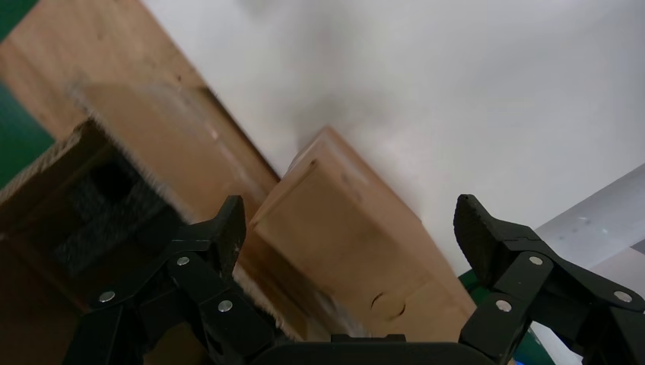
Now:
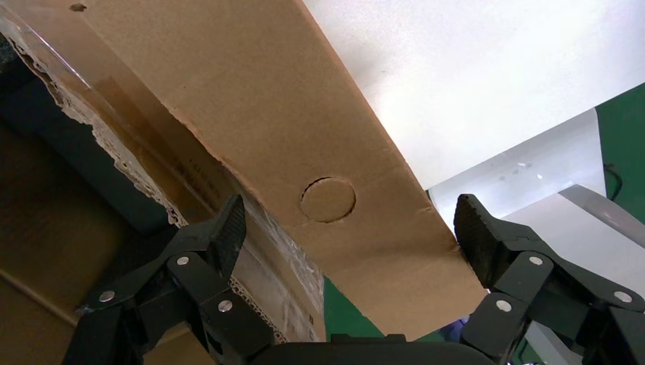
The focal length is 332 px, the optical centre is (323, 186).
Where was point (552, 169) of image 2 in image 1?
[617, 223]
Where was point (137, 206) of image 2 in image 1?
hidden
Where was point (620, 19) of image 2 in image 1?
[607, 118]
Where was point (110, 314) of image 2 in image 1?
on the gripper
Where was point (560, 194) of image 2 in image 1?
[633, 248]
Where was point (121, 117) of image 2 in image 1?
[243, 255]
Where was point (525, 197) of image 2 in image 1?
[594, 254]
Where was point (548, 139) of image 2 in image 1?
[602, 193]
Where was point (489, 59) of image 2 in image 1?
[502, 161]
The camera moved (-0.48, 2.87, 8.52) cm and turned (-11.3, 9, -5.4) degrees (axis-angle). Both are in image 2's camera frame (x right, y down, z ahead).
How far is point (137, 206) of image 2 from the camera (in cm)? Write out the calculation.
Match in image 1: hidden, so can't triangulate
Depth by eye: about 43.6 cm
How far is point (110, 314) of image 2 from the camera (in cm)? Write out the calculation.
Match in image 1: it moves with the camera, so can't triangulate
Depth by eye: about 8.6 cm
